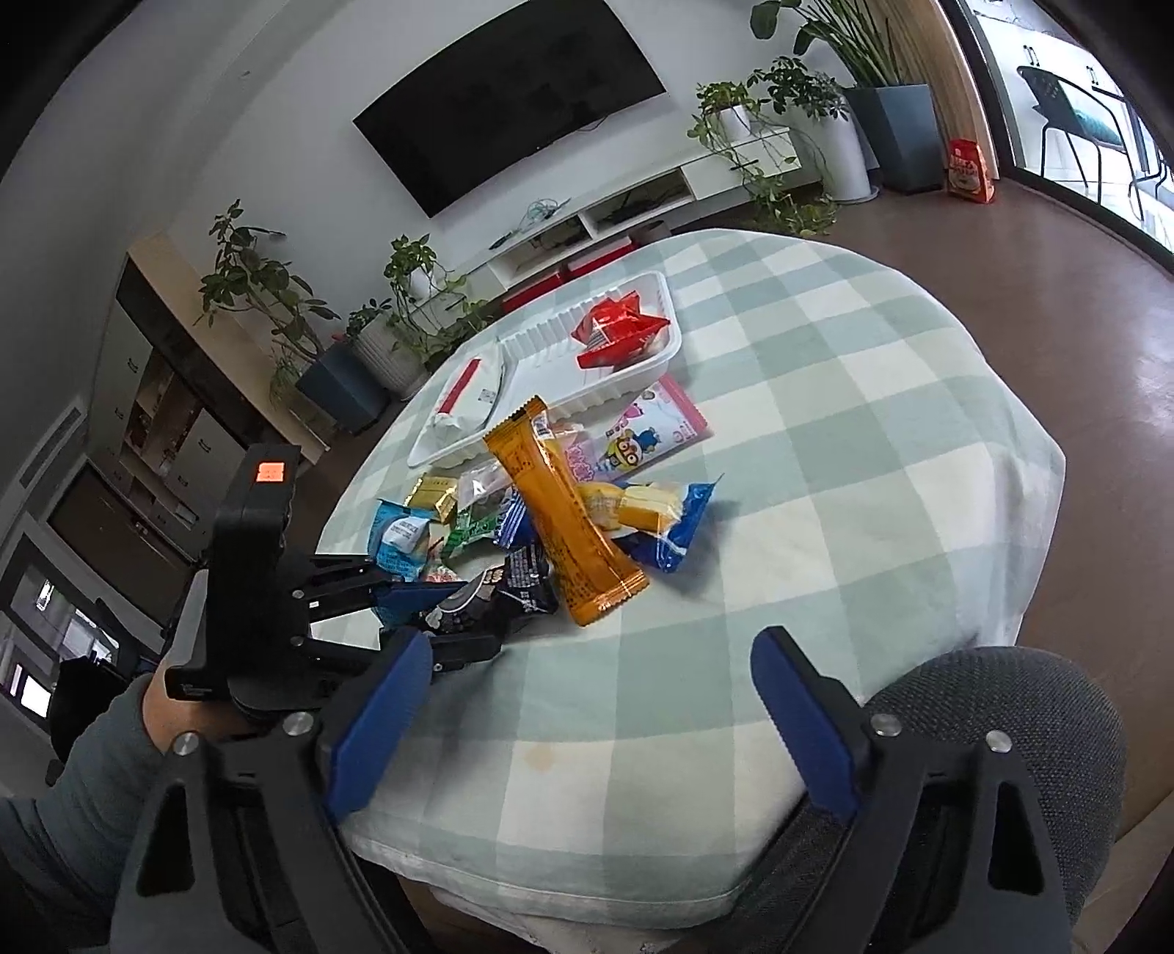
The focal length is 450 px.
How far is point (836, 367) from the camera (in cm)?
24.0
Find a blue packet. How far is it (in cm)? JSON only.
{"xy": [397, 541], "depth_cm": 28.0}
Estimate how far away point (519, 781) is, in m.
0.177
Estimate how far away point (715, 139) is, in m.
1.288
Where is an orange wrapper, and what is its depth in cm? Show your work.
Location: (596, 577)
Edges: (505, 420), (615, 606)
Size in the image = sqrt((615 - 505)^2 + (606 - 420)^2) = 216 px
Physical size: about 10.8 cm
Depth = focal length * physical size / size in the image = 450 * 10.8 / 216 = 22.5 cm
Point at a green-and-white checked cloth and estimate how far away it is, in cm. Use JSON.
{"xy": [609, 773], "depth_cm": 16.2}
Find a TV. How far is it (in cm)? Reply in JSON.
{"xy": [454, 137], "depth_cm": 146.5}
